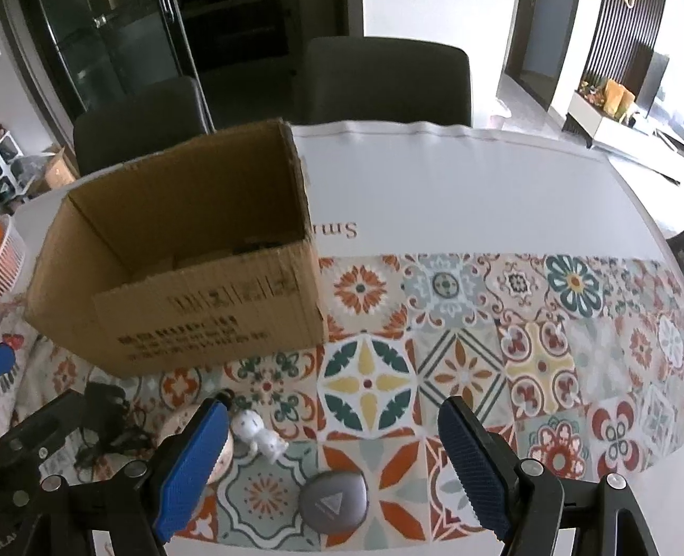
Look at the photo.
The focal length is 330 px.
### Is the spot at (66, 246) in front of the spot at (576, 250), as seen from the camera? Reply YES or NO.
YES

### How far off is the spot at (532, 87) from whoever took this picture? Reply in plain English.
Looks like 245.5 cm.

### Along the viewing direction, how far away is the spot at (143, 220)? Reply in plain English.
It's 29.6 cm away.

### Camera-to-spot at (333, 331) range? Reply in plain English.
It's roughly 31.1 cm from the lens.

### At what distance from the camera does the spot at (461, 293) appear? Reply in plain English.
I'd estimate 33.2 cm.

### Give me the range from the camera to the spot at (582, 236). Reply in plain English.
38.0 cm, roughly.

